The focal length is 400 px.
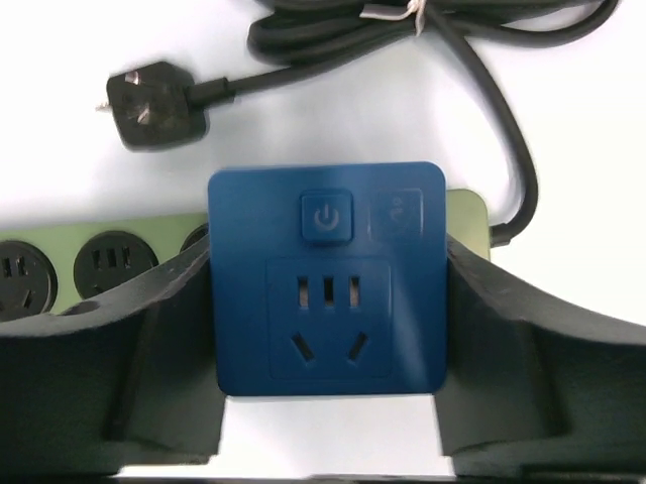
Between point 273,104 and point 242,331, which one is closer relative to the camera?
point 242,331

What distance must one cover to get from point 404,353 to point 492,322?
30mm

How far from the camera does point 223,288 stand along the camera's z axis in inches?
3.75

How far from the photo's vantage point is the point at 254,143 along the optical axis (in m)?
0.20

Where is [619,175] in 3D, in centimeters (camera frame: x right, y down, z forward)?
(14.1, -3.4, 18.9)

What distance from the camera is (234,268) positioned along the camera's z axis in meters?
0.10

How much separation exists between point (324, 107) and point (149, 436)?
0.563 feet

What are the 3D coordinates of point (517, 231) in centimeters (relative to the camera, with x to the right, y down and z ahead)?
(8.7, -0.7, 18.1)

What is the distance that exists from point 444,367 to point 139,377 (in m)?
0.07

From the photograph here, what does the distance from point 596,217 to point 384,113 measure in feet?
0.37

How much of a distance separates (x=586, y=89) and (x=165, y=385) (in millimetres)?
229

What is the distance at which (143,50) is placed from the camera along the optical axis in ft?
0.69

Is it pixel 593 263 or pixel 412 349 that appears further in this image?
pixel 593 263

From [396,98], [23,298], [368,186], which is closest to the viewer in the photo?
[368,186]

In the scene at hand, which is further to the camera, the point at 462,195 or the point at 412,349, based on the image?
the point at 462,195

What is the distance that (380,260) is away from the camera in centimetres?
9.4

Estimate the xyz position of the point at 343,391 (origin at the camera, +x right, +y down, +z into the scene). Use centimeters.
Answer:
(0.4, 3.5, 9.4)

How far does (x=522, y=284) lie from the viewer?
0.08 meters

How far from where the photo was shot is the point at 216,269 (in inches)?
3.75

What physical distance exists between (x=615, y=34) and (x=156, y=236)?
0.25 m

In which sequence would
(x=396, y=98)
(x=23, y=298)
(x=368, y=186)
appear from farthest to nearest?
(x=396, y=98)
(x=23, y=298)
(x=368, y=186)

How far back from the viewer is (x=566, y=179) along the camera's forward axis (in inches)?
7.47

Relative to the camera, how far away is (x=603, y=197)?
0.19m
